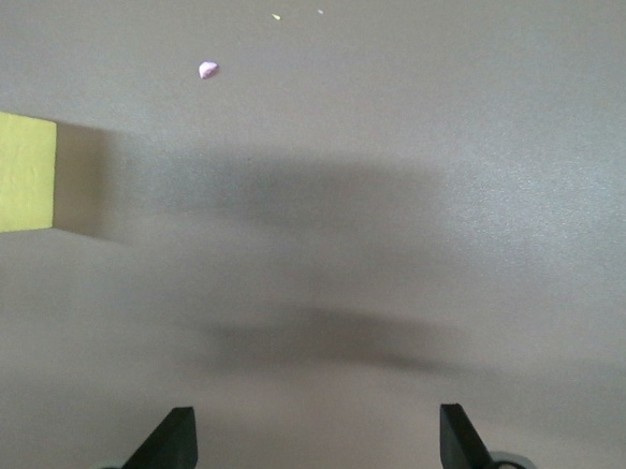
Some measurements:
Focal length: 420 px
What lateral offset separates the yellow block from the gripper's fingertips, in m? To line the gripper up with the yellow block, it needs to move 0.165 m to the left.
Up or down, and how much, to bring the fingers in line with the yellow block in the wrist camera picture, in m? For the arm to point straight at the yellow block, its up/down shift in the gripper's own frame is 0.118 m up.
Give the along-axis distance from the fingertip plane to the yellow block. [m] Moving straight along its axis, the tool tip reaches the level of the yellow block after 0.079 m.
